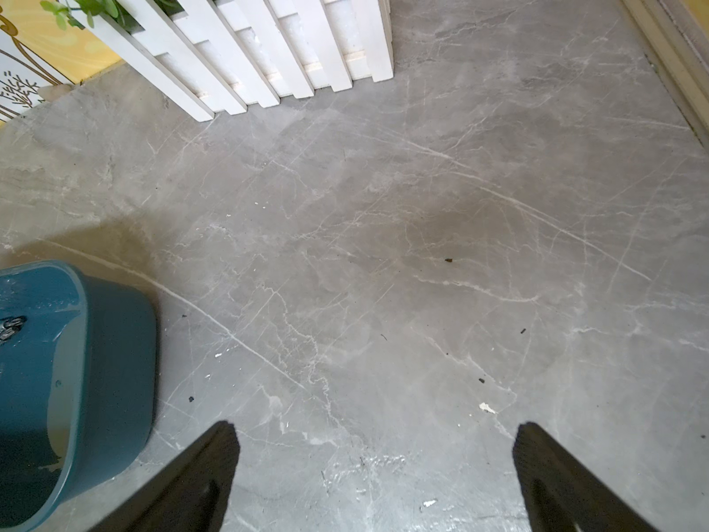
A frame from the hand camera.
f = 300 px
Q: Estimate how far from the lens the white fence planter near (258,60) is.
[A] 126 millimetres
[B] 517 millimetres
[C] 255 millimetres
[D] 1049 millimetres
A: C
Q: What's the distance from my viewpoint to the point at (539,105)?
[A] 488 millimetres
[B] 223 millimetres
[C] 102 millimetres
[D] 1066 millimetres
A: B
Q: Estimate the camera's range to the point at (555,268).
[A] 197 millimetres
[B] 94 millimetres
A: A
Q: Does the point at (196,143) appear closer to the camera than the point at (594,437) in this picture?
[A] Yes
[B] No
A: B
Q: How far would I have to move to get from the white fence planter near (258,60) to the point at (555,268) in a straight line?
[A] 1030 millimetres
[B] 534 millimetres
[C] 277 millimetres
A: C
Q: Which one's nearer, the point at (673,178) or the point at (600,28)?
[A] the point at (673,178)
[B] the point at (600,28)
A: A
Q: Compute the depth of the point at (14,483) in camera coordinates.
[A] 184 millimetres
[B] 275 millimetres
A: B
